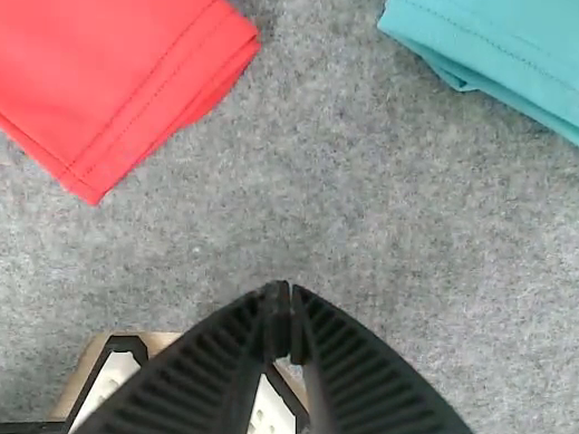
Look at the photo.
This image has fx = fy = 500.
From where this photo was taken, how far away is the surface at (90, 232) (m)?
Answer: 0.229m
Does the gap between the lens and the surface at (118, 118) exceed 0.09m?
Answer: Yes
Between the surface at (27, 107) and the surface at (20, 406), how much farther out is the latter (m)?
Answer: 0.068m
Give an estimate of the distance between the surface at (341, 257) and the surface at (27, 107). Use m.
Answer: 0.140m
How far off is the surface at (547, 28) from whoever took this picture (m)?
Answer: 0.171m
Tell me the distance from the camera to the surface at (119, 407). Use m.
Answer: 0.089m
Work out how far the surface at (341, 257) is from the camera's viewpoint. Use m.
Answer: 0.230m
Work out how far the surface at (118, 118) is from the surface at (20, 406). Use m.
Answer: 0.164m
